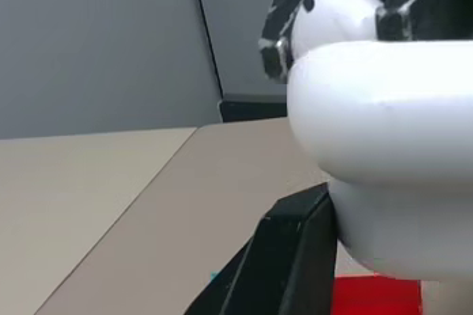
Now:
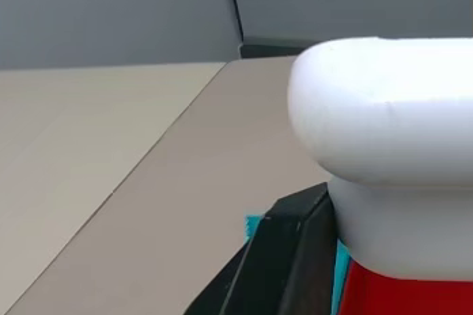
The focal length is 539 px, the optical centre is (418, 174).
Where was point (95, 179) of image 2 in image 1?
[70, 243]
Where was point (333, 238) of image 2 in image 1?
on the gripper
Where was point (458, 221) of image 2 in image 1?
moved
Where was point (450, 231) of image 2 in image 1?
moved
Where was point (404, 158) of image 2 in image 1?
moved
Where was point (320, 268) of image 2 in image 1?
on the gripper
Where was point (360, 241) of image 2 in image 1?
on the gripper
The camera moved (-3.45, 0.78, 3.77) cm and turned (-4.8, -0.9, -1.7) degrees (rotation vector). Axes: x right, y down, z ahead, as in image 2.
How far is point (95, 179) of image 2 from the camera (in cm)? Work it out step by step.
Match in image 1: (70, 243)
Lens distortion: too large to triangulate
Estimated depth: about 43.6 cm
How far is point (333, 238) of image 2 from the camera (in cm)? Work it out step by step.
Match in image 1: it moves with the camera, so can't triangulate
Estimated depth: about 9.4 cm
